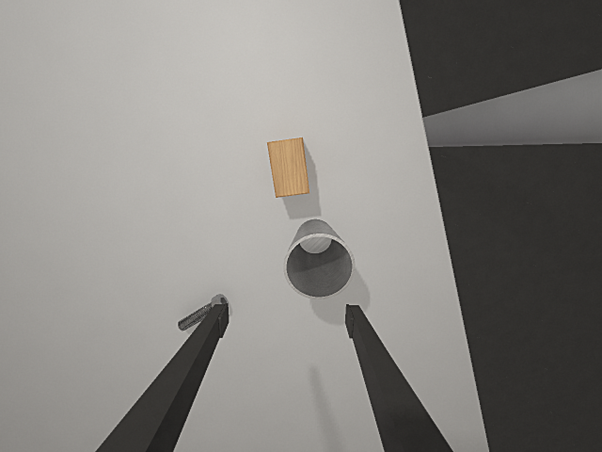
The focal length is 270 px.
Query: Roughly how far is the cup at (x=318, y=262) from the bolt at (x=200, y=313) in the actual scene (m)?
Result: Estimated: 0.176 m.
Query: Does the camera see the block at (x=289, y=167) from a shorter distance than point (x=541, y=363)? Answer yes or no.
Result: yes
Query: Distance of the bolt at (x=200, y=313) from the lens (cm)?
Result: 35.8 cm.
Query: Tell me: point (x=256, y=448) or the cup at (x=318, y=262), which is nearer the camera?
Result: The cup at (x=318, y=262) is closest.
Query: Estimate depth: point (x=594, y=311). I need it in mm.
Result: About 1428 mm from the camera.
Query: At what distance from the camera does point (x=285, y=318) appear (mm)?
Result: 380 mm or so.
